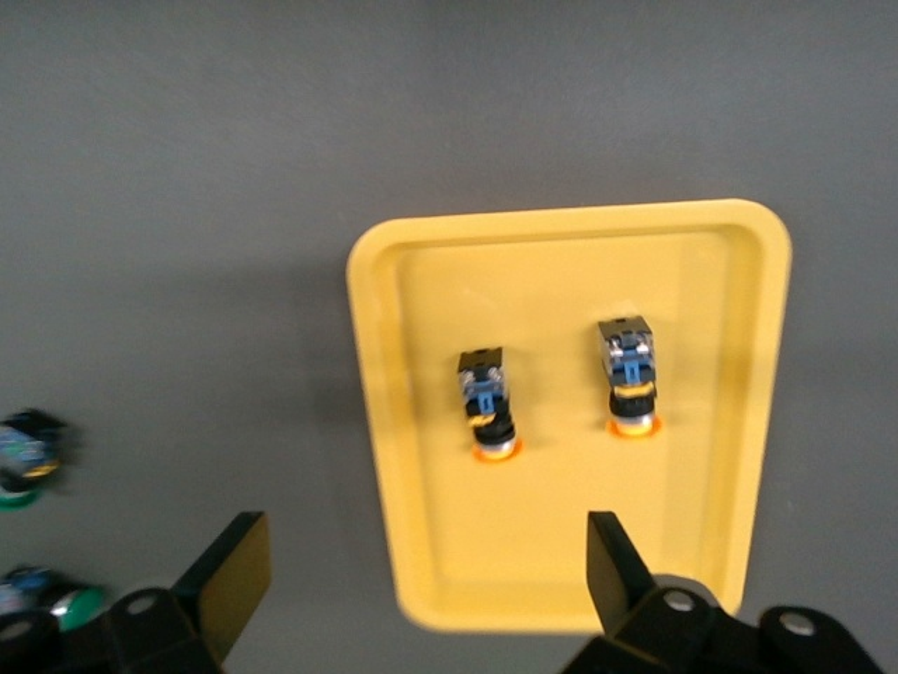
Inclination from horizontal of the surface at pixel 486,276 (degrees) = 1
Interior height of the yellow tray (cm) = 2.7
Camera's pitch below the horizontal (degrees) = 69
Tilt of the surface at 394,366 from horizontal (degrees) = 66
